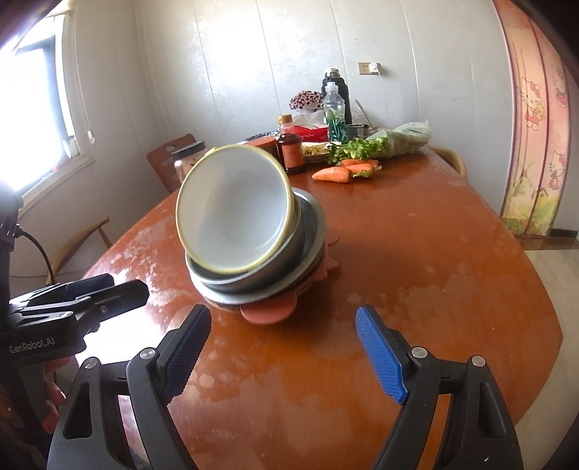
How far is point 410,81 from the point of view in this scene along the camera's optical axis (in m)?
0.803

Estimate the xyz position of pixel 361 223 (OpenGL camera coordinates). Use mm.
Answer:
(114, 35, -320)

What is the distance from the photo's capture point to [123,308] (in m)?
0.109

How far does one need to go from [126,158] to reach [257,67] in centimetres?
94.1

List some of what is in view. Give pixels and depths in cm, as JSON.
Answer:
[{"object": "orange plate", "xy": [269, 312], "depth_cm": 17.1}]

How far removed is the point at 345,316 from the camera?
7.94 inches

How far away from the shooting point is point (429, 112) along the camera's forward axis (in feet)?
2.888

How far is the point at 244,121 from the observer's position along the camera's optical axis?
3.868 ft

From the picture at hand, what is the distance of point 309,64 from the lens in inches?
35.04

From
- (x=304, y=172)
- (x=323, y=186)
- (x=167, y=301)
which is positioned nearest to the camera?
(x=167, y=301)

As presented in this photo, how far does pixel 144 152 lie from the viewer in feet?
3.826

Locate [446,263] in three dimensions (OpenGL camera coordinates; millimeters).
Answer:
(198, -19, -223)

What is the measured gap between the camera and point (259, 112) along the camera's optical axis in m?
1.127

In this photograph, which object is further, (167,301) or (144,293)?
(167,301)

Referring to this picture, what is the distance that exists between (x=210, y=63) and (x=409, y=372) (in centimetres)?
153.9

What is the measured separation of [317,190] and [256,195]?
257mm

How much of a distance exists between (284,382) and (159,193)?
1.543 meters

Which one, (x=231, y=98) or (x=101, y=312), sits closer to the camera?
(x=101, y=312)
